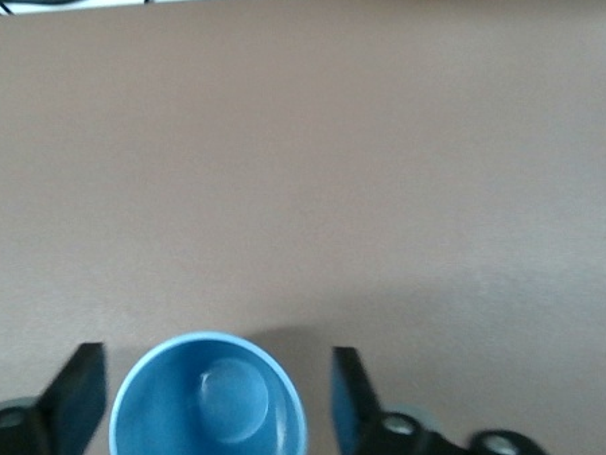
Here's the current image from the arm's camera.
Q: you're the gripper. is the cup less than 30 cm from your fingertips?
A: Yes
